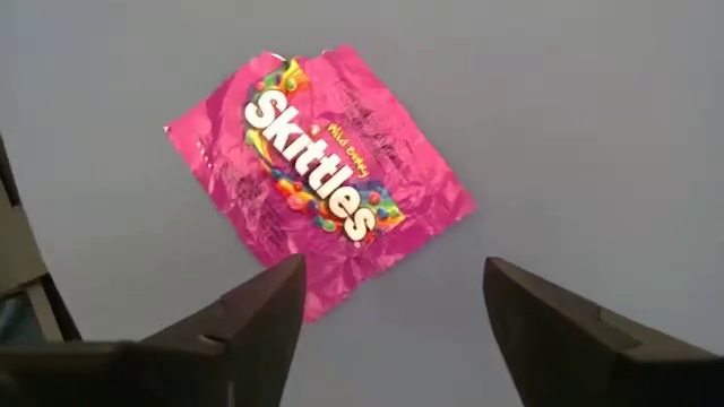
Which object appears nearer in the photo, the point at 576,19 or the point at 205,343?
the point at 205,343

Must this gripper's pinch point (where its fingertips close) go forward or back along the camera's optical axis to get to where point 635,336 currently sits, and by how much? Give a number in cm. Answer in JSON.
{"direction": "back", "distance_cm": 4.6}

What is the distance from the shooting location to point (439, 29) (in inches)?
5.20

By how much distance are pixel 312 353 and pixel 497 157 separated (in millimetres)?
99

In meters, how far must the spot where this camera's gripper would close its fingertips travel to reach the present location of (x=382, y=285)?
0.029

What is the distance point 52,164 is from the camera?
0.131 metres

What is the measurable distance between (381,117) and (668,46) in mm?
108

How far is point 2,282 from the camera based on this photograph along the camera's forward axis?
12.9cm

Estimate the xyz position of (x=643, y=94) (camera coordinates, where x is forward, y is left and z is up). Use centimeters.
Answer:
(13.4, -10.2, 4.1)

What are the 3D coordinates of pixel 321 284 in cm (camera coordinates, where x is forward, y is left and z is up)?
(13.4, 1.6, -2.9)

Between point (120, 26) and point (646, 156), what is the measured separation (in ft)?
0.645

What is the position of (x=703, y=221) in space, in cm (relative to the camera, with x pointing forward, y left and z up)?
(13.6, -12.6, -0.6)

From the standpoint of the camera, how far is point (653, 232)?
136 mm

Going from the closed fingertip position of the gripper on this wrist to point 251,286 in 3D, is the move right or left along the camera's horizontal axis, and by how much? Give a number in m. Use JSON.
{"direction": "left", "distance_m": 0.035}

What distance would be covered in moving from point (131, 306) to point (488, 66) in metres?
0.157

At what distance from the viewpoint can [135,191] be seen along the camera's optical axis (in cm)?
13.2

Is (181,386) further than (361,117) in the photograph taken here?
No

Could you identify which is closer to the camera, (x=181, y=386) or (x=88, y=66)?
(x=181, y=386)

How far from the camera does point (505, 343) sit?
9.3 centimetres

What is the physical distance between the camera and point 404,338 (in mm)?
136

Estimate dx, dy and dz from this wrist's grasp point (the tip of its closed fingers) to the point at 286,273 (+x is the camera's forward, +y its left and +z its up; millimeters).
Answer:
(-21, 29, 2)

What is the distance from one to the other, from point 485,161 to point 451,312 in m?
0.057

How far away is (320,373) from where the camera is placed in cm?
13.7

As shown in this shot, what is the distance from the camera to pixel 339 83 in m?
0.131

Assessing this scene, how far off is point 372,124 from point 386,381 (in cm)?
9.5
